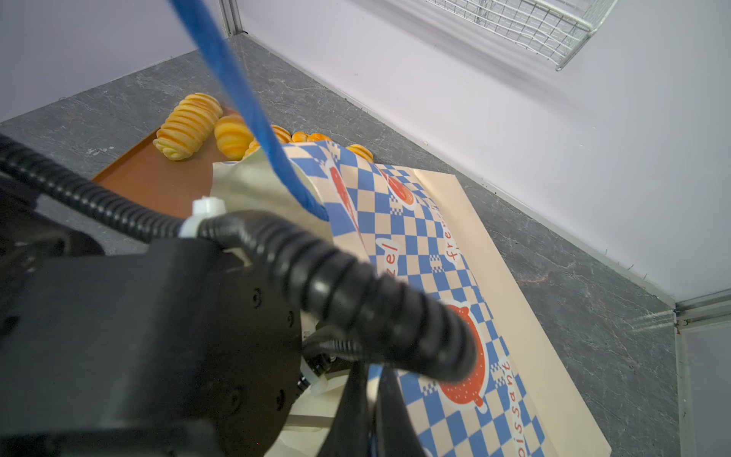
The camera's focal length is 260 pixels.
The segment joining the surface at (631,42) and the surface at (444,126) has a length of twenty-eight centimetres.
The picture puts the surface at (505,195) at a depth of fifty-four centimetres.
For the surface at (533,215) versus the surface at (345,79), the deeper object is the surface at (345,79).
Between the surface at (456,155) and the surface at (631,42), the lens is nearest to the surface at (631,42).
